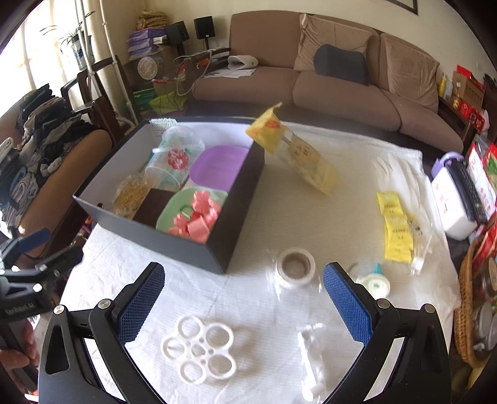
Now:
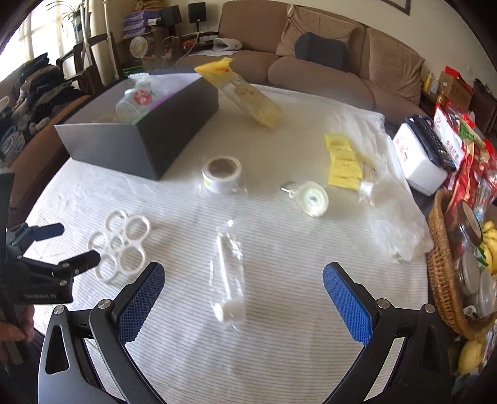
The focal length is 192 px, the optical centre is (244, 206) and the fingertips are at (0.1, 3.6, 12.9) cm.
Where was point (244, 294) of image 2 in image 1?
[324, 376]
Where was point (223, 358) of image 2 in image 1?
out of view
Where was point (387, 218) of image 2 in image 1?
[430, 290]
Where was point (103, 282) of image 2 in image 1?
[191, 383]
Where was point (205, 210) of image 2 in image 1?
[282, 308]
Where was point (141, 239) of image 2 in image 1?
[226, 346]
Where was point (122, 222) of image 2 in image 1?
[198, 329]
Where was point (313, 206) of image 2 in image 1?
[377, 291]
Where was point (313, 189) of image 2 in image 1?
[377, 279]
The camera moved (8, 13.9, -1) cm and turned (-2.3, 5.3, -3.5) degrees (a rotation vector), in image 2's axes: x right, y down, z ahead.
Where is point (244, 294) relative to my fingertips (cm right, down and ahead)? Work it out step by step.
Same point in image 1: (324, 376)
Lens distortion: too large to triangulate
Depth ≈ 20.6 cm
Right of the camera ≈ 0.0 cm
Down from the camera ≈ 10.3 cm
From the fingertips = (right, down, depth) - fingertips = (0.0, 10.3, 20.6) - (0.1, 3.6, 12.9) = (-0.1, 6.7, 7.7) cm
Between the fingers? no
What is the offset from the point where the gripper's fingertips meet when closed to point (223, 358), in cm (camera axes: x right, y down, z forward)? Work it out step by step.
Same point in image 1: out of view, so can't triangulate
Depth ≈ 16.0 cm
Right of the camera ≈ -2.3 cm
Down from the camera ≈ 16.7 cm
From the fingertips = (right, down, depth) - fingertips = (-2.3, 16.7, 16.0) - (0.1, 3.6, 12.9) = (-2.4, 13.1, 3.1) cm
Between the fingers? no
